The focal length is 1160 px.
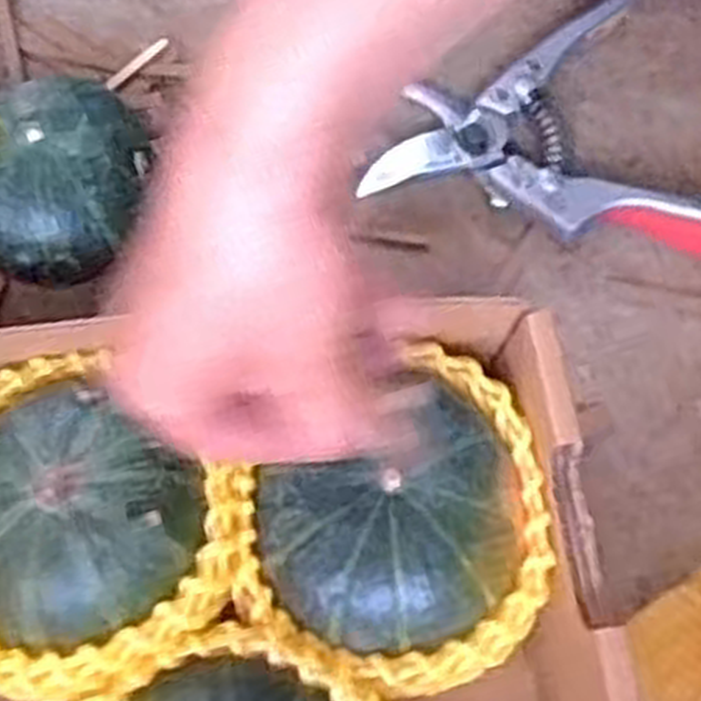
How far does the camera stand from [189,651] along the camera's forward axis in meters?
0.367

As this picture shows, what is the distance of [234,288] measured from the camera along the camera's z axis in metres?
0.279

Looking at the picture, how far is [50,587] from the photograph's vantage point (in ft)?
1.178

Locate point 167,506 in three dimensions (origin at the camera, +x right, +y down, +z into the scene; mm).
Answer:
(-57, 48, 367)

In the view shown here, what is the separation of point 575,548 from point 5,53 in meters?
0.335

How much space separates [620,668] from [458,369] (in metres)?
0.111

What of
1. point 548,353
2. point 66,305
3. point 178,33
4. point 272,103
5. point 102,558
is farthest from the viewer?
point 178,33

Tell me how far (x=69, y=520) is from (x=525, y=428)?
15.3 cm

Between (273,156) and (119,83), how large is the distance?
27.4 centimetres

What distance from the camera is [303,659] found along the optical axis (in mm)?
369

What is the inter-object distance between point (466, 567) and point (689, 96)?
269 mm

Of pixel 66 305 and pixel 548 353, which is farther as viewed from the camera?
pixel 66 305

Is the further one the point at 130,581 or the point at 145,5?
the point at 145,5

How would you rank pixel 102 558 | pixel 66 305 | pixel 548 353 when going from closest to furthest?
pixel 102 558, pixel 548 353, pixel 66 305

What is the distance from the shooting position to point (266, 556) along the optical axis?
1.242 feet

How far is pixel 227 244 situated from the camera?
27.3 centimetres

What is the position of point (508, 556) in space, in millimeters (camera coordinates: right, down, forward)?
(51, 66, 384)

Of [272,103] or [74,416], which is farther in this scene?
[74,416]

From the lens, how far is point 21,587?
14.18 inches

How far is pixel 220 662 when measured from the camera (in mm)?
367

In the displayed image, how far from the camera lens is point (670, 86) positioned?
532 mm

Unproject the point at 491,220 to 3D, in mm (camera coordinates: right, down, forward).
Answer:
(59, -55, 492)

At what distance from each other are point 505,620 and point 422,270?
0.163m
